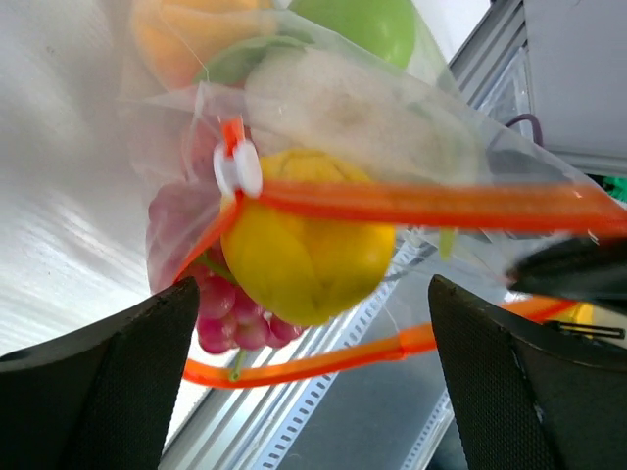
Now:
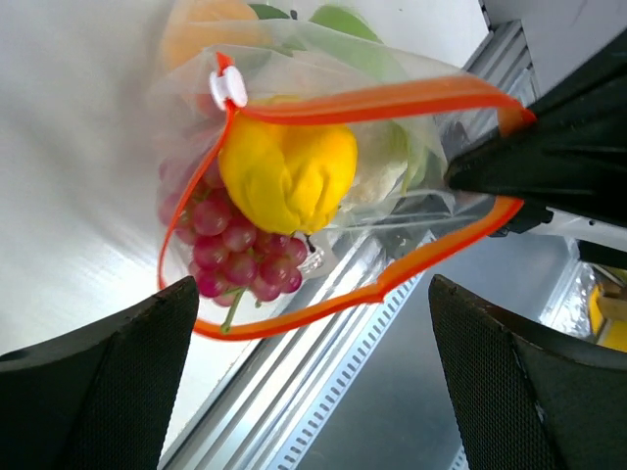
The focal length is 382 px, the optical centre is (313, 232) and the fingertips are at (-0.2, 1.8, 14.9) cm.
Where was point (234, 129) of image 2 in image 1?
[244, 214]
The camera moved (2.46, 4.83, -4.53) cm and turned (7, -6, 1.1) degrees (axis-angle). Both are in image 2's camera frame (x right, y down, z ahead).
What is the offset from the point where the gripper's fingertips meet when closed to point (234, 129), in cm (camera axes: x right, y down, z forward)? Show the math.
Same point in image 1: (244, 214)
Lens distortion: small
Without the rotation = (244, 214) rotated by (-7, 6, -1.1) degrees = (285, 262)
Disparity in y = 262 - 129 = 133 px
Pixels from centre = 262 - 232 = 30 px
Depth = (focal length * move down - pixels from centre * move ahead) / disparity = (382 * 4.83 - 30 * (-4.53)) / 133 = (1845.06 - (-135.9)) / 133 = 1980.96 / 133 = 14.9 cm
Right of the camera = (x - centre x) * depth / focal length = (234 - 313) * 14.9 / 382 = -3.1 cm
Down from the camera = (y - centre y) * depth / focal length = (129 - 232) * 14.9 / 382 = -4.0 cm
Offset = (right, down, depth) - fingertips = (-3.1, -4.0, 14.9) - (-0.2, 1.8, 14.9) = (-2.9, -5.8, 0.0) cm
Between the fingers? no
